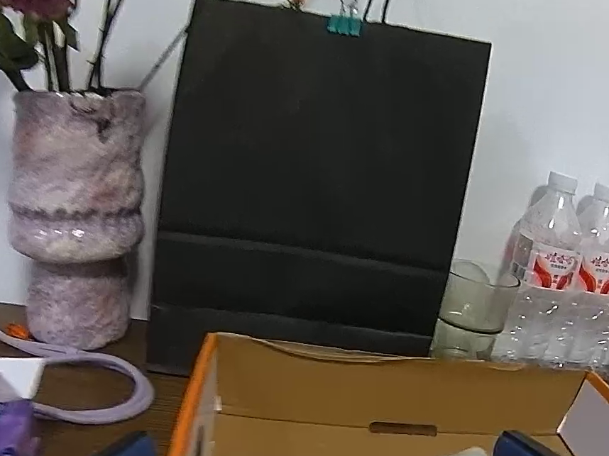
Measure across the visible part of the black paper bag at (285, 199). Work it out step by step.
Actual size ≈ 25.3 cm
Endpoints: (161, 180), (459, 226)
Size in pixels = √((459 − 161)² + (226 − 180)²) = 302 px
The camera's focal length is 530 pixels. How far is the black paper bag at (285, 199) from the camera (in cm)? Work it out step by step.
Distance = focal length × actual size ÷ size in pixels = 530 × 25.3 ÷ 302 = 44.4 cm
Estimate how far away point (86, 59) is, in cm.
47.3
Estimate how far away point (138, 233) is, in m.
0.47
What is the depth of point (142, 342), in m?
0.51
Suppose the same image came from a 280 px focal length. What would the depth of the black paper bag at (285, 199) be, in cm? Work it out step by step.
Distance = focal length × actual size ÷ size in pixels = 280 × 25.3 ÷ 302 = 23.5 cm
